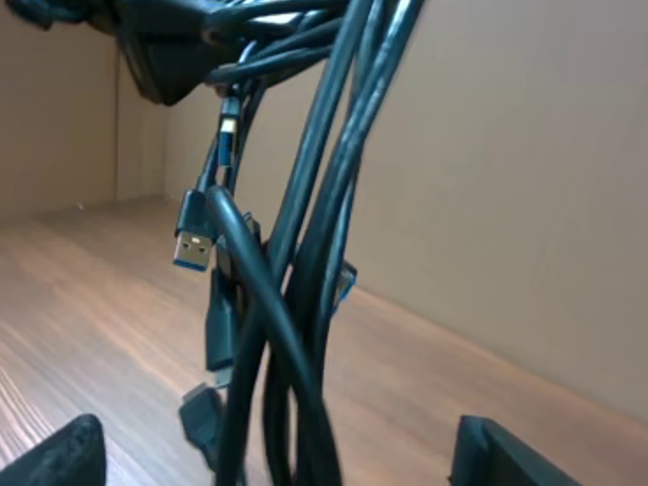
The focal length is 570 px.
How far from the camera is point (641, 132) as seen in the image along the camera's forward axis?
619mm

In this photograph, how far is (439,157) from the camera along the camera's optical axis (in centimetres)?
77.5

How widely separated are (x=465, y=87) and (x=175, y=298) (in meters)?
0.479

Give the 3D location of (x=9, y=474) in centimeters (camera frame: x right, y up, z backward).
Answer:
(-3.9, -2.8, -6.8)

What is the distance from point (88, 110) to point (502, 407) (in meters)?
0.836

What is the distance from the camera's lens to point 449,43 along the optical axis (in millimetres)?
731

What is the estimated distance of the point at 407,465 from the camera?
0.560m

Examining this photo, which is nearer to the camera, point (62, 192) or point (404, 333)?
point (404, 333)

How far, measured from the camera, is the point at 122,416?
560 millimetres

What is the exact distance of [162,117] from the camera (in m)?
1.128

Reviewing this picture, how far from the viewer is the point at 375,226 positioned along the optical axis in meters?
0.869

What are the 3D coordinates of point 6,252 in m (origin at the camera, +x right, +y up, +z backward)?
(-0.490, -0.015, -0.848)

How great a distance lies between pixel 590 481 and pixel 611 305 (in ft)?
0.663

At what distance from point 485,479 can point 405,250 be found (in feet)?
2.502

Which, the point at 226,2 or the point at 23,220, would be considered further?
the point at 23,220

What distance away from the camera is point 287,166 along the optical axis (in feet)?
3.138

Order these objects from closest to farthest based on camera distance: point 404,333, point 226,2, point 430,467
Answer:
point 226,2 < point 430,467 < point 404,333

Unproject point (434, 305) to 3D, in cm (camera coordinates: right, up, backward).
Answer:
(15.7, -8.9, -83.2)

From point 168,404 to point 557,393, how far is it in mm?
462

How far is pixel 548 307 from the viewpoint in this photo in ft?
2.375

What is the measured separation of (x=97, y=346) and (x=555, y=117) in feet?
1.961

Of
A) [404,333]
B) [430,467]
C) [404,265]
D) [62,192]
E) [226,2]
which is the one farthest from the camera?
[62,192]
